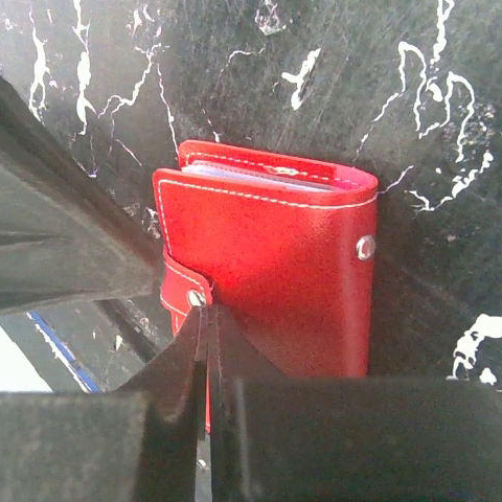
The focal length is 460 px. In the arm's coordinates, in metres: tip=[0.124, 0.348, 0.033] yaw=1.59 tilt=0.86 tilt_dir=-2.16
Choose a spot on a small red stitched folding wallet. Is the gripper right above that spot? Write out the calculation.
Small red stitched folding wallet: pixel (269, 213)
Where the gripper would land: (249, 291)
Offset right in the picture ≈ 0.022 m
Offset up in the picture ≈ 0.040 m
Picture right, in the arm's axes = (cos(yaw), sin(yaw)) = (cos(1.59), sin(1.59)) = (-0.019, 1.000)
Picture up, in the arm's axes = (-sin(yaw), cos(yaw)) = (-1.000, -0.019)
Move = offset right * picture right + offset up * picture up = 0.022 * (-0.019, 1.000) + 0.040 * (-1.000, -0.019) = (-0.040, 0.021) m
New position = tip + move = (0.124, 0.348) + (-0.040, 0.021) = (0.084, 0.369) m
Length of the move = sqrt((-0.040)^2 + 0.021^2) = 0.045 m
Lined up (within 0.02 m)? 0.045 >= 0.02, so no
